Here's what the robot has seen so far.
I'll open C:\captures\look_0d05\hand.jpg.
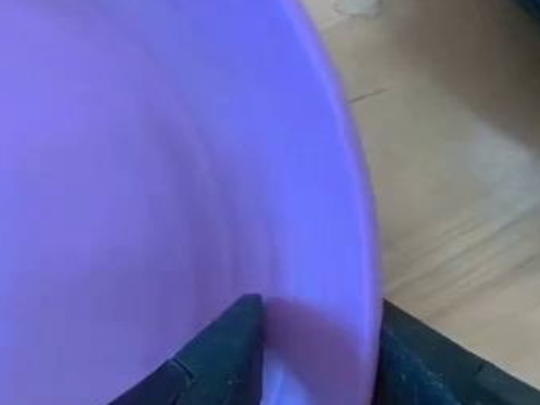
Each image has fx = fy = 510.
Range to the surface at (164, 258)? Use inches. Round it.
4
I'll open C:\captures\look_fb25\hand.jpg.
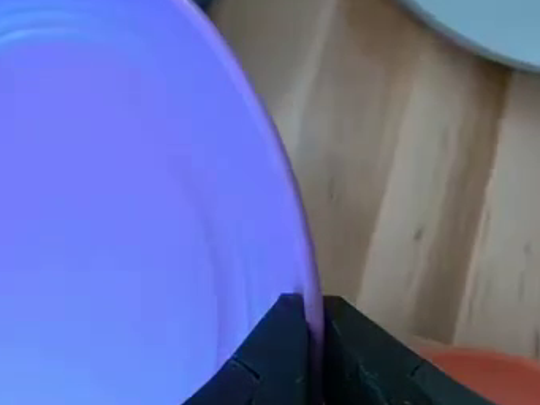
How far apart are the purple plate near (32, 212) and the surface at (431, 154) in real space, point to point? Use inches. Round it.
6
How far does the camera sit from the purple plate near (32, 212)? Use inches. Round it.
6
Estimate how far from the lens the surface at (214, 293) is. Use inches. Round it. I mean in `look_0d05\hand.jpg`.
4
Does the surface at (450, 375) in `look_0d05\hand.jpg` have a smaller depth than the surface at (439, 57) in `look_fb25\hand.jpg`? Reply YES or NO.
YES.
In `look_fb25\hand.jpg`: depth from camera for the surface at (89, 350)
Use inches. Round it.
6
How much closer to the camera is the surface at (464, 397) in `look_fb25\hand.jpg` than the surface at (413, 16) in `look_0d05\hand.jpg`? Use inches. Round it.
2
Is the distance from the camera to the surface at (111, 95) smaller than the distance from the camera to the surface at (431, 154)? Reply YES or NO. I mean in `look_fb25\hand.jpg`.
YES.
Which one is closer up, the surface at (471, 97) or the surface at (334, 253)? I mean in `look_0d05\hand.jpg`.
surface at (334, 253)
